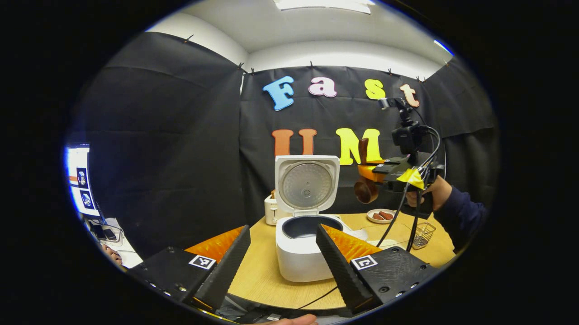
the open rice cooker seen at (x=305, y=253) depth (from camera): 230 mm
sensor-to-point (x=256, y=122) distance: 1045 mm
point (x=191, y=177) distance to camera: 671 mm
